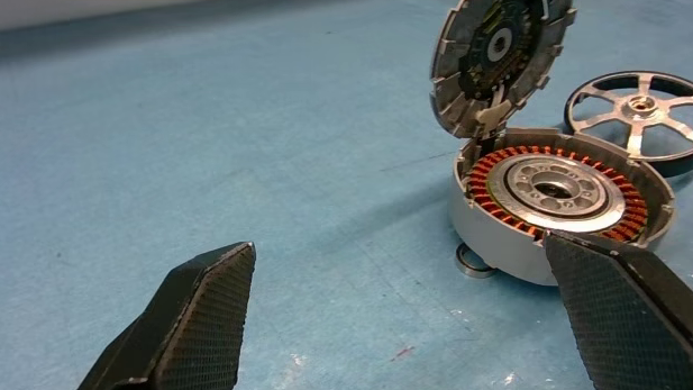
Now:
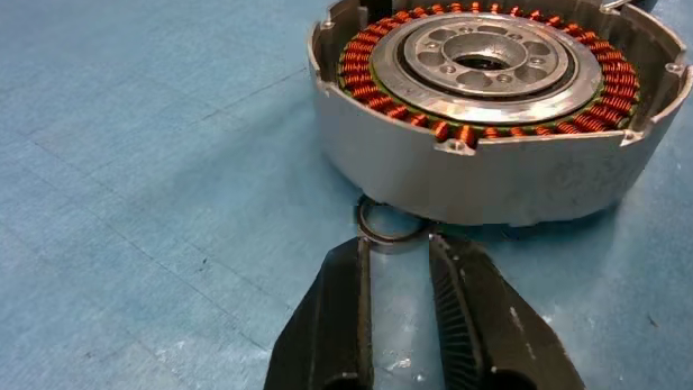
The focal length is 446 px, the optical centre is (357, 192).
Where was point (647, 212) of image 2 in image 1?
hidden
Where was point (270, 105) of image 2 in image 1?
[419, 172]
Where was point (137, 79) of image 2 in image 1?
[345, 138]
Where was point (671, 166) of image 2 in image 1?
hidden
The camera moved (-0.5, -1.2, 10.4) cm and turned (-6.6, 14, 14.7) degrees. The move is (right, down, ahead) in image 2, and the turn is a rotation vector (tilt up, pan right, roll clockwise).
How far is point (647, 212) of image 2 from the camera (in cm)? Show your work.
Match in image 1: hidden, so can't triangulate
Estimated depth ≈ 11.9 cm
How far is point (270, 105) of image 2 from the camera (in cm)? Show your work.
Match in image 1: (419, 172)
Lens distortion: small
Without the rotation = (419, 172) rotated by (6.6, -14, -14.7) degrees = (297, 119)
Parallax in x = 297 - 270 = 27 px
Pixels from centre = 297 - 357 = -60 px
Depth = (focal length * move right - pixels from centre * move ahead) / parallax = (446 * (-0.5) - (-60) * 10.4) / 27 = (-223 - (-624)) / 27 = 401 / 27 = 14.9 cm
